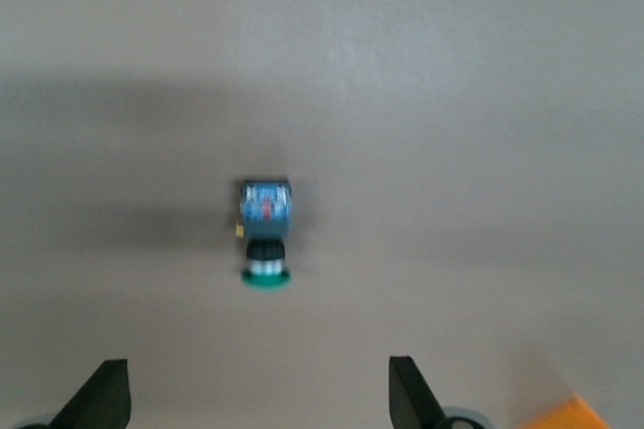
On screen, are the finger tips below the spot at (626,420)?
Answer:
no
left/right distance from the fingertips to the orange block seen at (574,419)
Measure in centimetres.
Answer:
26.2 centimetres to the right
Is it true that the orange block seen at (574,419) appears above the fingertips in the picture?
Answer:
no
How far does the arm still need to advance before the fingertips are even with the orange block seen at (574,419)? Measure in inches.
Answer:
7.9 inches
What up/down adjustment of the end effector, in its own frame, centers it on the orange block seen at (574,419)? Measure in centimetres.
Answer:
15.2 centimetres down
